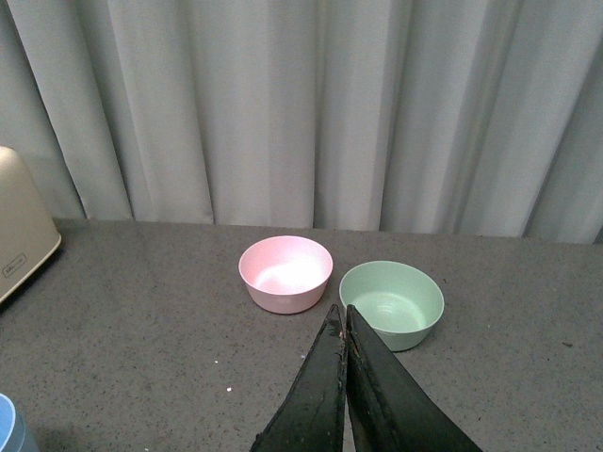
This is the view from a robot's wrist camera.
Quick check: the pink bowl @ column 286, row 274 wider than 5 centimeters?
yes
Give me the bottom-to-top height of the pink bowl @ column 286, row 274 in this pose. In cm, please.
4.6 centimeters
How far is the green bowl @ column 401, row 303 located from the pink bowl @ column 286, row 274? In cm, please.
16.1 centimeters
